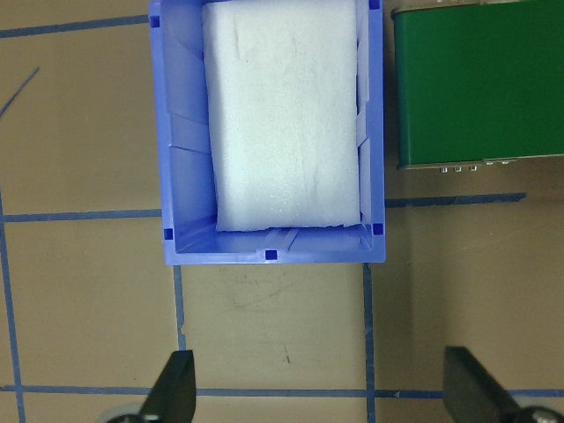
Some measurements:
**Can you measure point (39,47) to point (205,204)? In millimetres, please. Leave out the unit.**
308

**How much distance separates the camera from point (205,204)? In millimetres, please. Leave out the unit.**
452

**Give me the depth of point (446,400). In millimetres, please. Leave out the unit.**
144

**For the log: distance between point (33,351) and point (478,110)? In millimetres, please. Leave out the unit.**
625

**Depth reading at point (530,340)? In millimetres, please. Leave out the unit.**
485

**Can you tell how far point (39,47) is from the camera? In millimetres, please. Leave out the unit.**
516

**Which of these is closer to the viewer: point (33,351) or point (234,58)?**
point (234,58)

